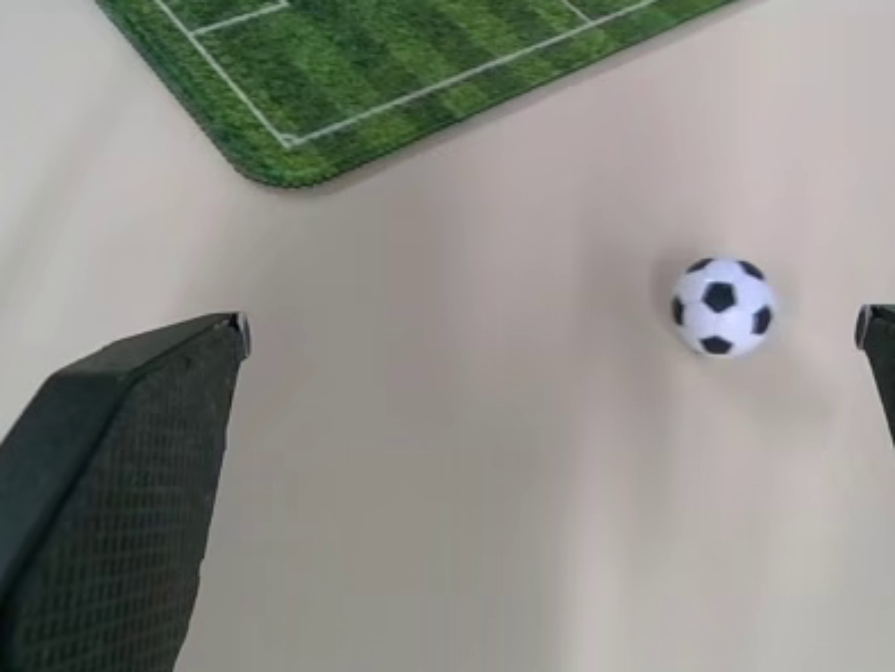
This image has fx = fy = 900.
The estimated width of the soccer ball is 2.1 centimeters.
